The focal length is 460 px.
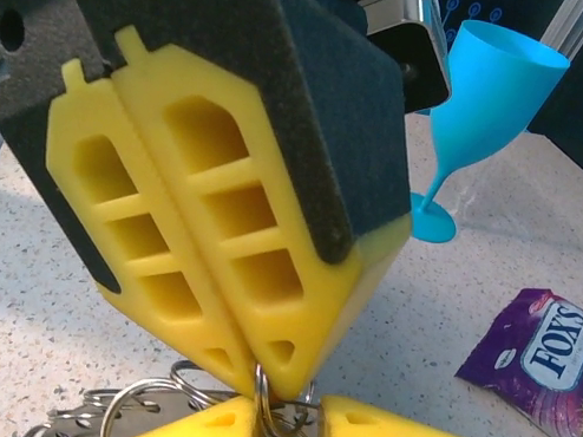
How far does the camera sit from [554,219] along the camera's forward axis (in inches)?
20.51

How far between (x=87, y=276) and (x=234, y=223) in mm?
251

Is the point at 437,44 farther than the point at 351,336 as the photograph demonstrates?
No

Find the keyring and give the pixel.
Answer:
[83,431]

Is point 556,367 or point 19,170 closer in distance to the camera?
point 556,367

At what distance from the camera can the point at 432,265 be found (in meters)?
0.392

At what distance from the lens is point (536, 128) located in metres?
0.755

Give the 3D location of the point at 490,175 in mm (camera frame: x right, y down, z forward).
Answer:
(240, -51, 564)

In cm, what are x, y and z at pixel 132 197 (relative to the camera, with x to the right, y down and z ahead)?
(-2.3, -0.3, 6.8)

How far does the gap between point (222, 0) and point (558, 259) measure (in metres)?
0.491

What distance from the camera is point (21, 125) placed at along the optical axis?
0.217 ft

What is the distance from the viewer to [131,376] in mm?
241

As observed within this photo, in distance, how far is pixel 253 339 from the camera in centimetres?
7.5

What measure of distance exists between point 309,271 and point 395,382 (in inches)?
9.84

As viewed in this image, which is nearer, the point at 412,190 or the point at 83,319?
the point at 83,319

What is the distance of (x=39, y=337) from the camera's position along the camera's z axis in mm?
244

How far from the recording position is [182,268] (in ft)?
0.235

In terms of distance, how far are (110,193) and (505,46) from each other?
388mm
